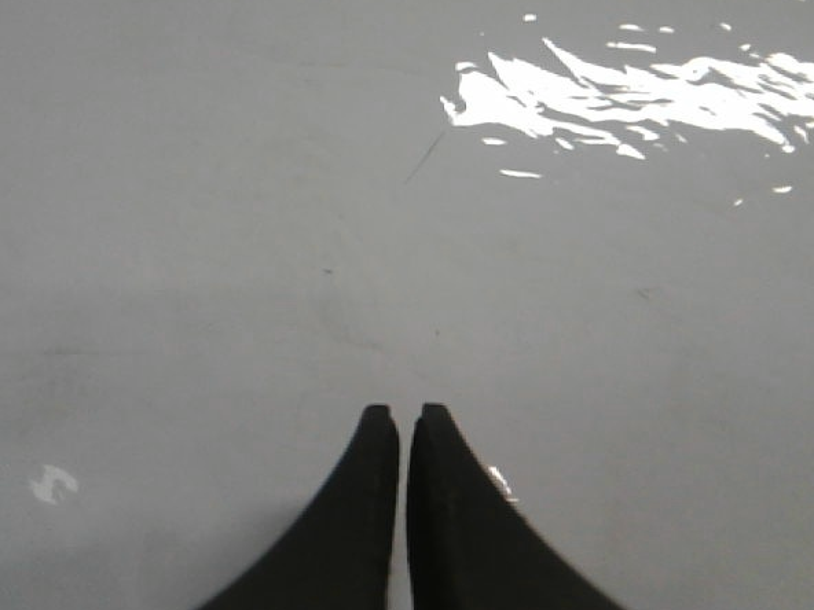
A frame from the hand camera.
How far forward, along the gripper's axis, is the short thin dark scratch seen at 439,138 from the tips of the jaws? (Unit: inches) Just the number. 3.0
Before grasping the short thin dark scratch seen at 439,138, what lateral and vertical alignment move is needed? (Unit: inches) 0.4 right, then 1.6 up
